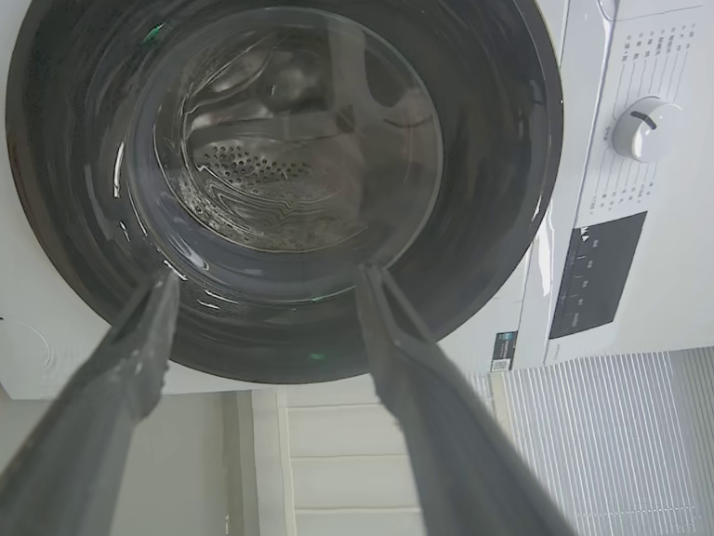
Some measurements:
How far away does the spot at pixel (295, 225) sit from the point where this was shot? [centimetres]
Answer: ~53.2 centimetres
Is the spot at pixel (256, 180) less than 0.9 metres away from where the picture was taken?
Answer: yes
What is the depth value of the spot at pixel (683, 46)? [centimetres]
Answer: ~43.0 centimetres
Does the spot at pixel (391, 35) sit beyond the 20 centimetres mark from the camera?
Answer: yes
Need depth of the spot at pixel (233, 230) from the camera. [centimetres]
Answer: ~53.1 centimetres
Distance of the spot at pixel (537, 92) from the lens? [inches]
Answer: ~15.2 inches
